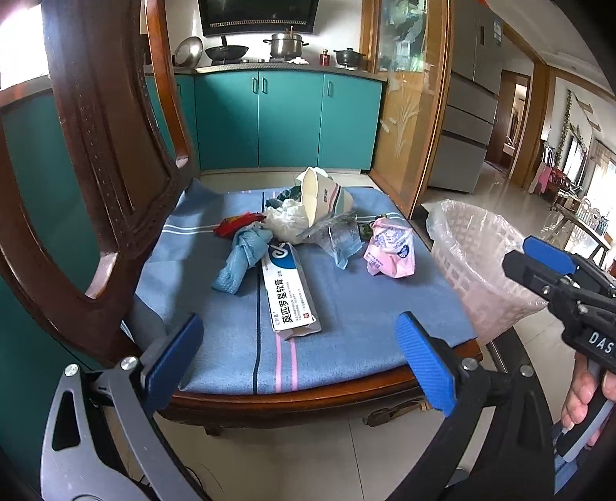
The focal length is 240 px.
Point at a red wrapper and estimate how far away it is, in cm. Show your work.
Pixel: (235, 226)
Opposite edges: (216, 235), (256, 212)
Size in the image = sqrt((256 - 216)**2 + (235 - 212)**2) = 46 px
True size ~ 6.6 cm
Distance = focal length * true size / size in the image = 240 * 6.6 / 46 = 34.4 cm
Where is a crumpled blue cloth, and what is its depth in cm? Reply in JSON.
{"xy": [241, 260], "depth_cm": 26.7}
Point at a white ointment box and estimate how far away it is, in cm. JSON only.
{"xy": [289, 293], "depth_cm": 24.9}
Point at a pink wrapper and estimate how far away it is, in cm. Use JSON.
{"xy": [391, 247], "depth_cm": 27.4}
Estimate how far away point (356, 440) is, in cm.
43.2
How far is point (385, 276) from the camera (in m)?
0.301
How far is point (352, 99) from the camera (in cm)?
133.8
